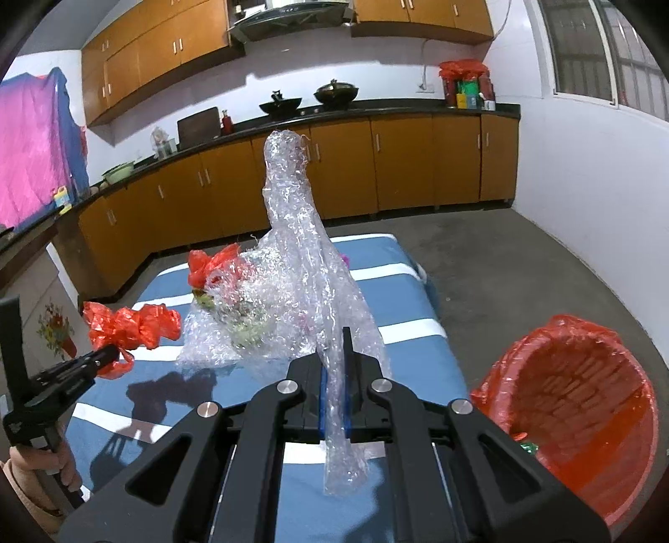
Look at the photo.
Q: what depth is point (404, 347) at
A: 27cm
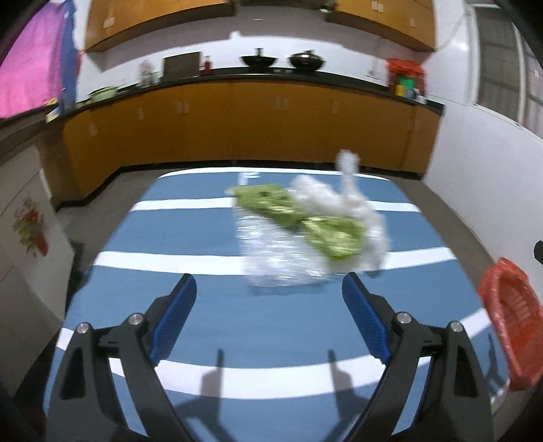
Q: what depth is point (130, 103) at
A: 121cm
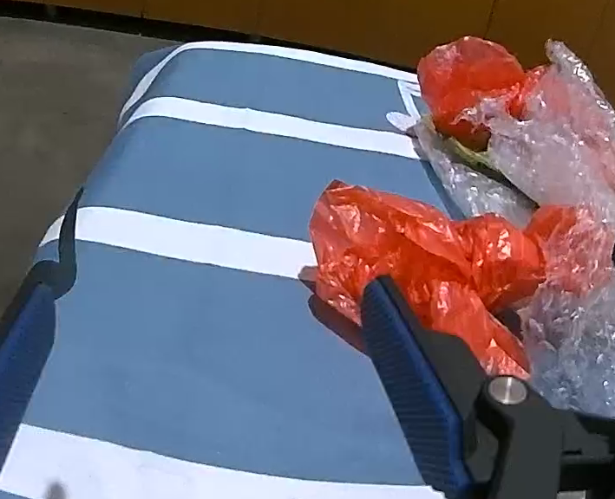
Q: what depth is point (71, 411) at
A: 17cm
